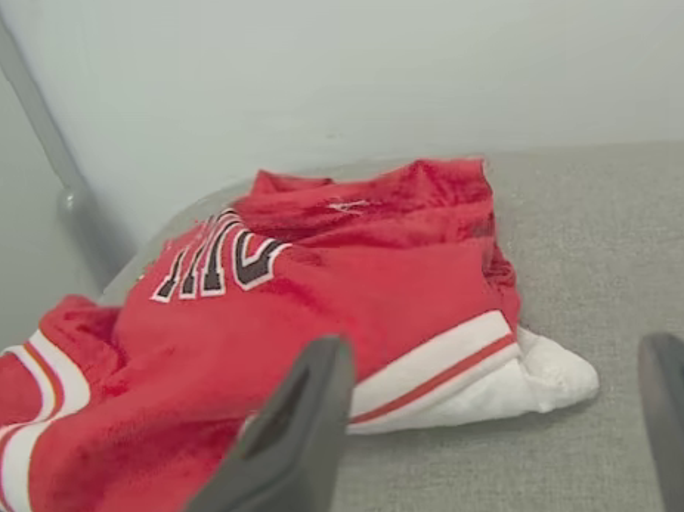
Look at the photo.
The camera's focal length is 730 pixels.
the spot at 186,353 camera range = 27 centimetres
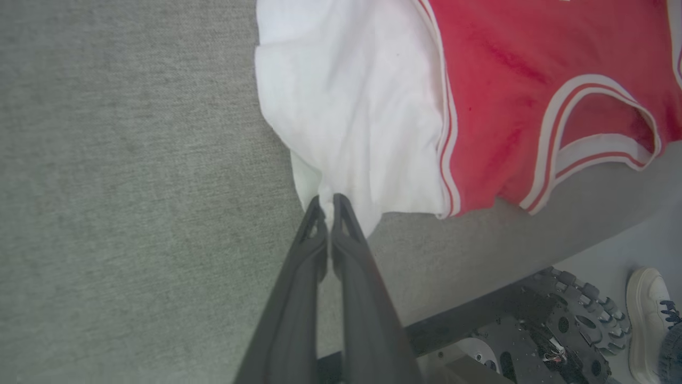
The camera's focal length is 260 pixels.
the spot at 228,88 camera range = 12 centimetres
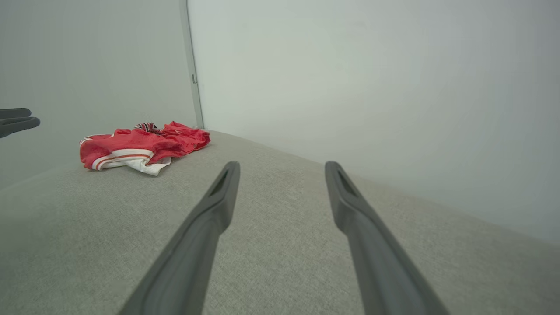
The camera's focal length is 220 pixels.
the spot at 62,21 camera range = 54 centimetres
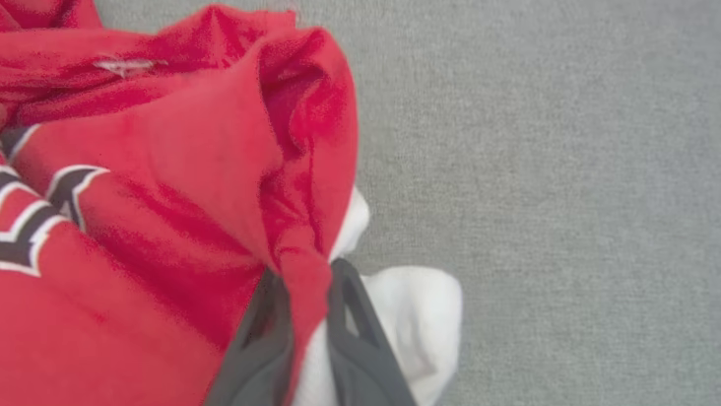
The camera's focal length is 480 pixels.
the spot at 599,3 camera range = 27 centimetres
